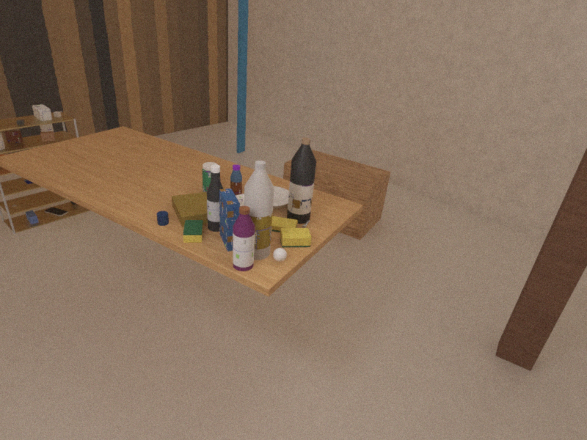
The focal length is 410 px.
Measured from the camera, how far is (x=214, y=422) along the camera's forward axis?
5.480ft

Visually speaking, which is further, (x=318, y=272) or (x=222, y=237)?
(x=318, y=272)

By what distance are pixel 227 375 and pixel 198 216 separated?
0.858 metres

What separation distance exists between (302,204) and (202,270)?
1.288 m

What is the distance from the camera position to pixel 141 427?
5.328 ft

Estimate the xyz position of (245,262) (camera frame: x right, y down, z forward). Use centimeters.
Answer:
(-14.3, 12.6, 120.9)

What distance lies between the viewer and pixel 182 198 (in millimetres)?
1514

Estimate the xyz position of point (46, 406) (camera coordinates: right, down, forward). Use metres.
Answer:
(-1.015, 0.768, 1.670)

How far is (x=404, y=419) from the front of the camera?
5.747 ft

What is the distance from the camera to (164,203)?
1556mm

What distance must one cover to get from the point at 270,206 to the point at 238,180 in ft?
1.313

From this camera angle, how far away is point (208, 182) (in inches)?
62.21

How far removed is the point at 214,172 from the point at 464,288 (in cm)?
195.0

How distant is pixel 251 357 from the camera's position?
1976 millimetres

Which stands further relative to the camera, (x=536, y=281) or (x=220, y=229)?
(x=536, y=281)

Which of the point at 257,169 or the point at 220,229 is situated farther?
the point at 220,229

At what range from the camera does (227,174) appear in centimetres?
183.7
